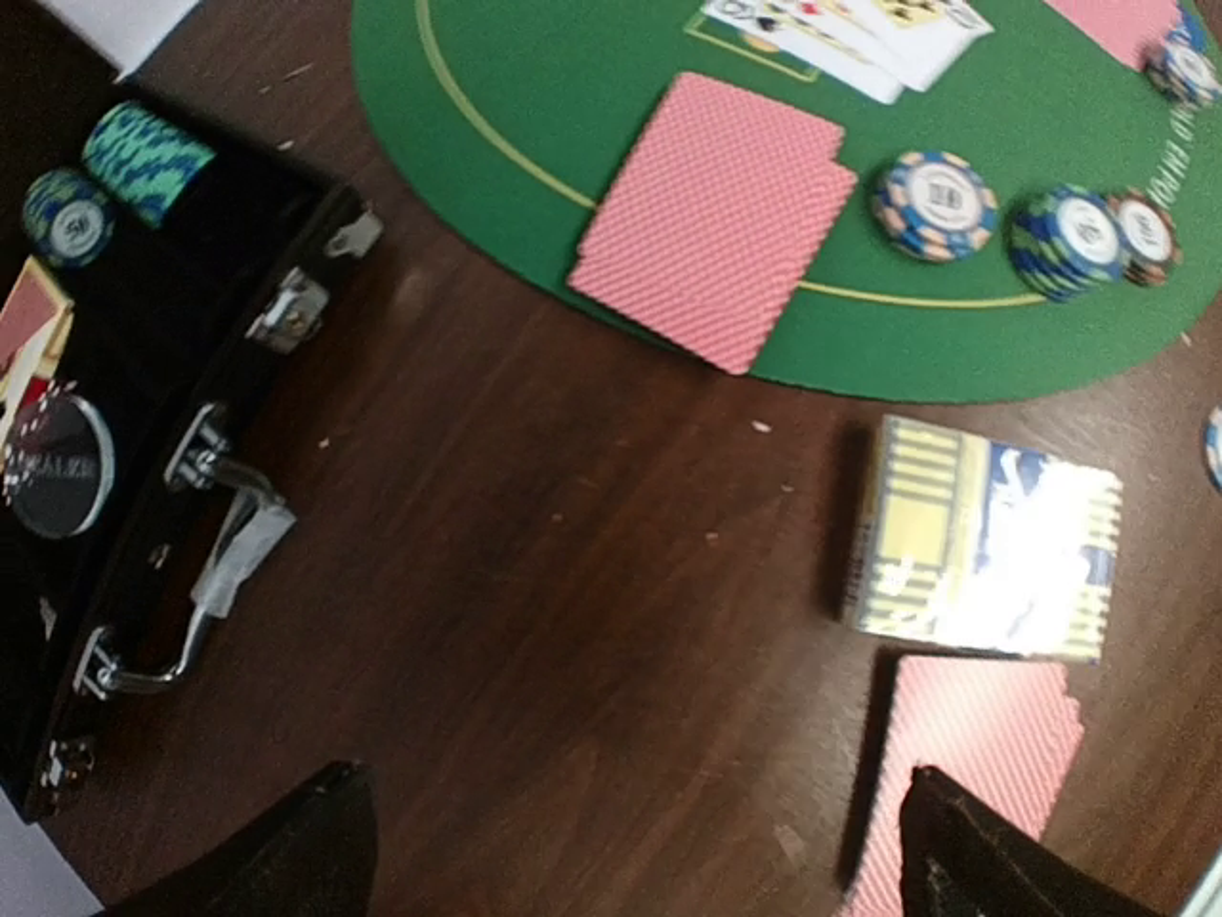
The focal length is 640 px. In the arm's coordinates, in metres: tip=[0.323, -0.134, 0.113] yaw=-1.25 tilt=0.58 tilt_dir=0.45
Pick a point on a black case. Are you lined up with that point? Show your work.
Black case: pixel (180, 371)
Spot straight below the gripper: (662, 693)
Error right in the image: about -0.167 m
Error up in the image: about 0.102 m
Image right, in the arm's axes = (cos(yaw), sin(yaw)) = (cos(-1.25), sin(-1.25)) = (0.315, -0.949)
Image up, in the arm's axes = (-sin(yaw), cos(yaw)) = (0.949, 0.315)
Move = error right * image right + error up * image up = -0.167 * (0.315, -0.949) + 0.102 * (0.949, 0.315) = (0.044, 0.191) m
Goal = tip + move = (0.323, -0.134) + (0.044, 0.191) = (0.367, 0.057) m
Distance to move = sqrt(0.044^2 + 0.191^2) = 0.196 m
Lined up (within 0.02 m)? 0.196 >= 0.02, so no
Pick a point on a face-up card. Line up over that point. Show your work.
Face-up card: pixel (821, 39)
Spot straight below the gripper: (662, 693)
Error right in the image: about 0.070 m
Error up in the image: about 0.252 m
Image right, in the arm's axes = (cos(yaw), sin(yaw)) = (cos(-1.25), sin(-1.25)) = (0.315, -0.949)
Image up, in the arm's axes = (-sin(yaw), cos(yaw)) = (0.949, 0.315)
Move = error right * image right + error up * image up = 0.070 * (0.315, -0.949) + 0.252 * (0.949, 0.315) = (0.261, 0.013) m
Goal = tip + move = (0.323, -0.134) + (0.261, 0.013) = (0.584, -0.121) m
Distance to move = sqrt(0.261^2 + 0.013^2) = 0.261 m
Lined up to begin with (within 0.02 m)? 0.261 >= 0.02, so no
